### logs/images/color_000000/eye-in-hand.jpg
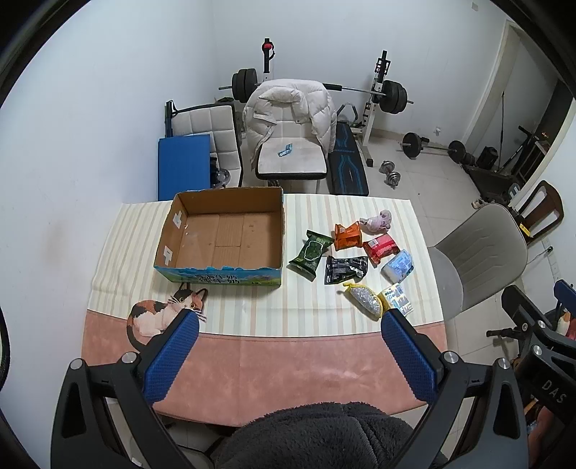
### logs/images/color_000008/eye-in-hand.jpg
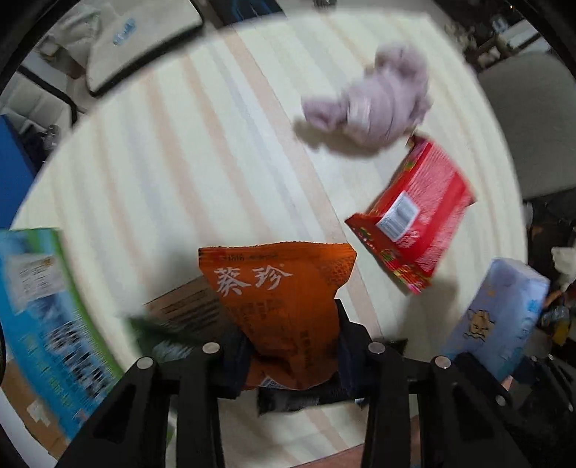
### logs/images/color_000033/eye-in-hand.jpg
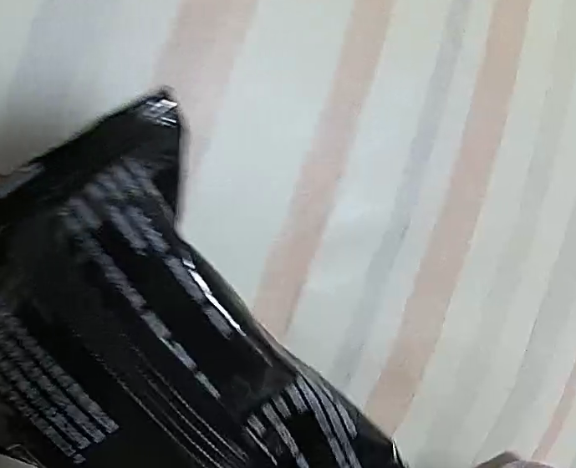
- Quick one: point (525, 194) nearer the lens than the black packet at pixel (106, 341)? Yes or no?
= no
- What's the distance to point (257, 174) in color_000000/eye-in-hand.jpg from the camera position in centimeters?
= 120
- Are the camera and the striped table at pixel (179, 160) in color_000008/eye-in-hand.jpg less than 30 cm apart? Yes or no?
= yes
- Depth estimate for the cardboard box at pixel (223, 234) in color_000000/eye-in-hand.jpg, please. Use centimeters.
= 63
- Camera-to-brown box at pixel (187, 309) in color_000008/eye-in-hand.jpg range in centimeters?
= 14
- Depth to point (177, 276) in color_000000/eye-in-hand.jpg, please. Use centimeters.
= 51
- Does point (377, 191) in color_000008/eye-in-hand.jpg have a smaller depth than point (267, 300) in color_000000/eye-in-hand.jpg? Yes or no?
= yes
